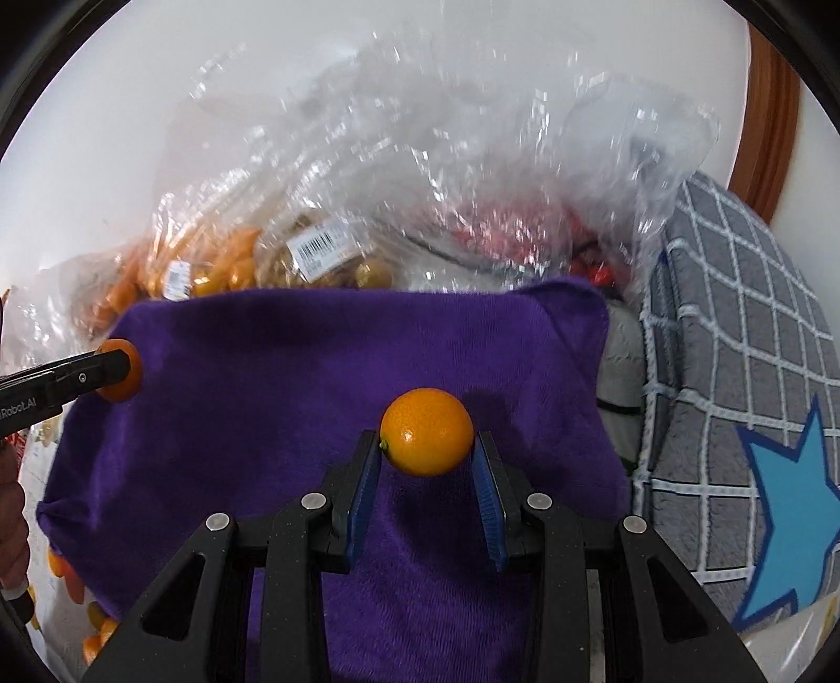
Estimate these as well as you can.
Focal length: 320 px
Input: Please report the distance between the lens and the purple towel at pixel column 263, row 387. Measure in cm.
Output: About 17.3 centimetres
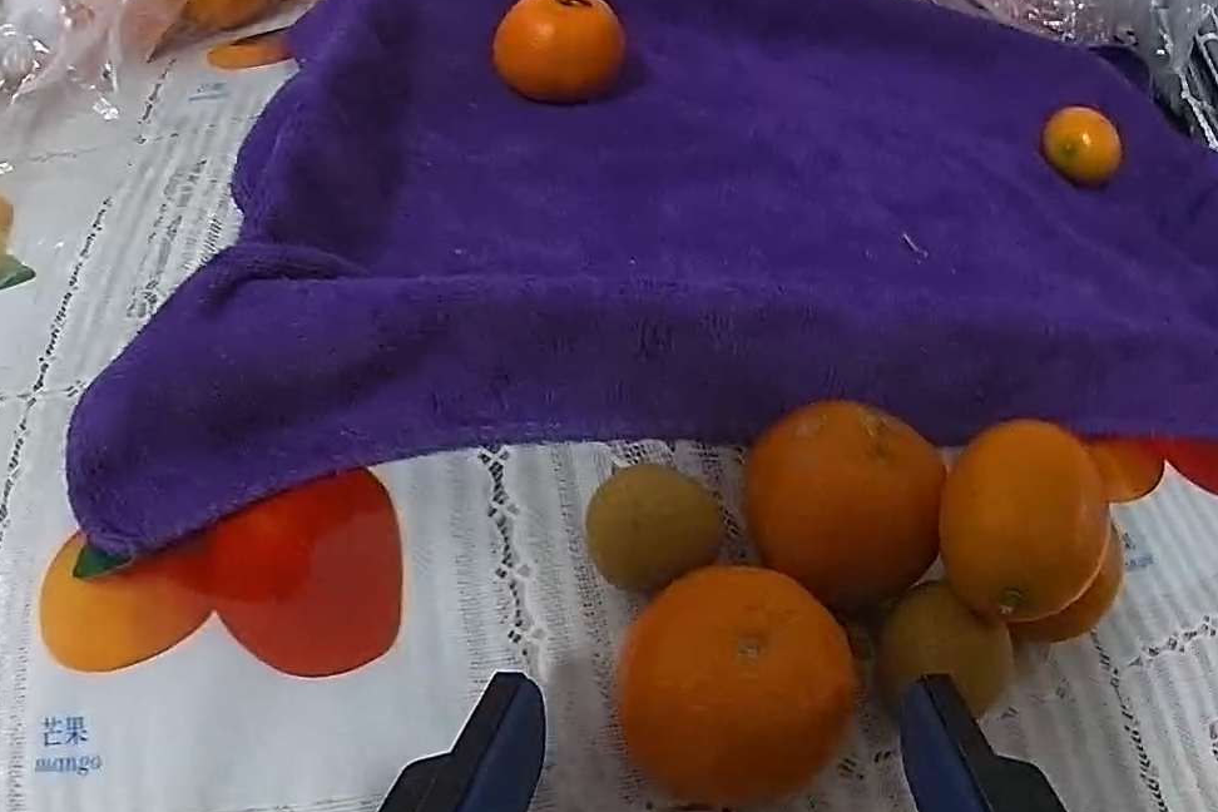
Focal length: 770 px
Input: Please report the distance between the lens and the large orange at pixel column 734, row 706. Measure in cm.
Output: About 10.8 centimetres
